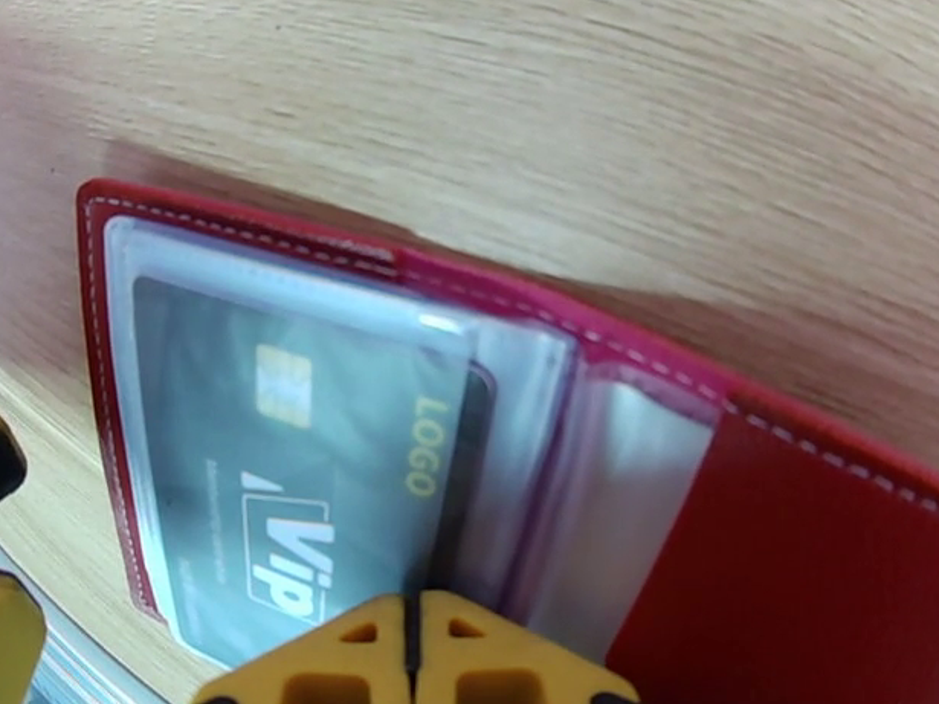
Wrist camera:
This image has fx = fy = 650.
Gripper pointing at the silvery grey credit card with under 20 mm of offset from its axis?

nope

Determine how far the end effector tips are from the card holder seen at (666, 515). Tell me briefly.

Around 42 mm to the card holder seen at (666, 515).

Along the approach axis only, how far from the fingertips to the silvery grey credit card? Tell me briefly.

Still 10 mm.

